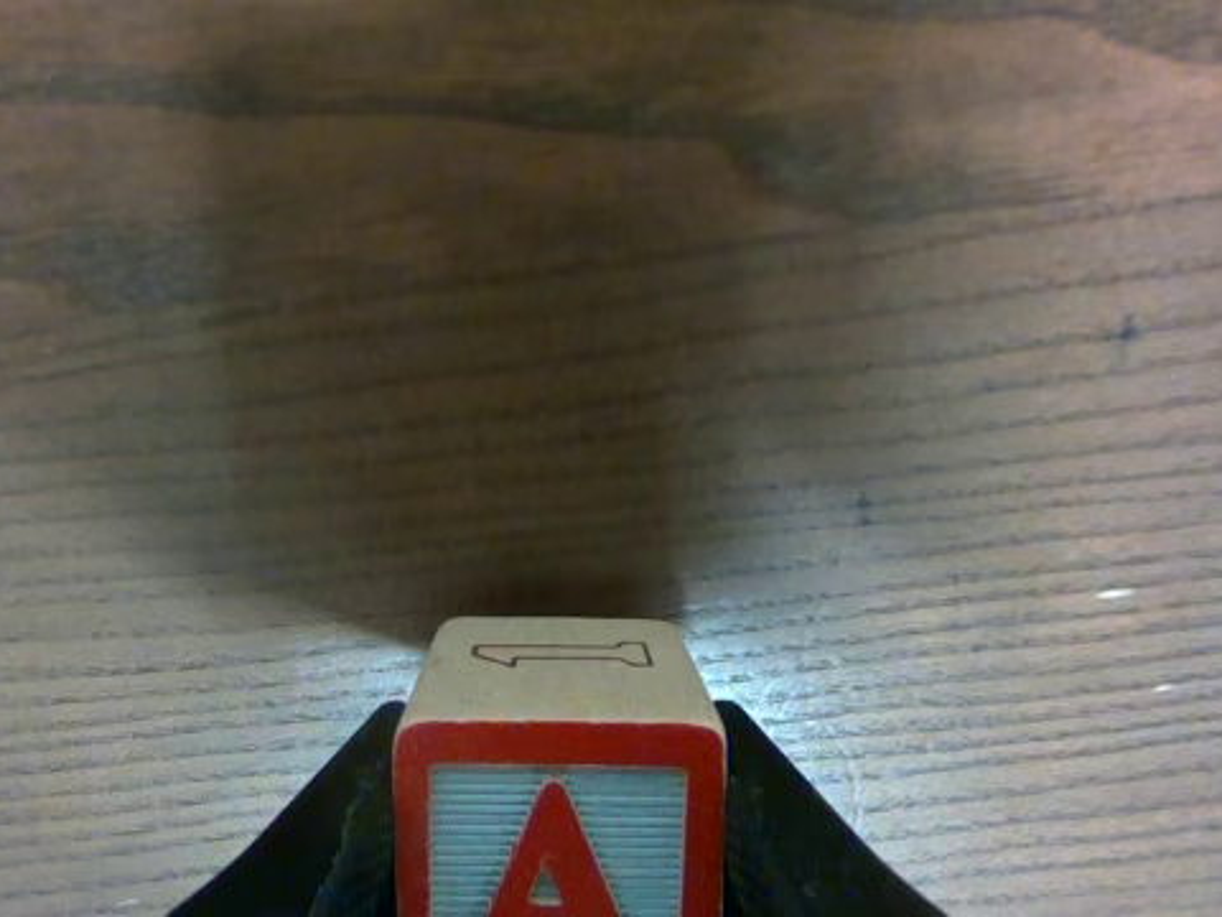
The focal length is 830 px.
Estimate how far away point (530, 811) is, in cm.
7.1
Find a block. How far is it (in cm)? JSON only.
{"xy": [558, 747], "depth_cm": 7.0}
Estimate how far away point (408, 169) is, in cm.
9.4
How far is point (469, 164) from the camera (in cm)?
9.4
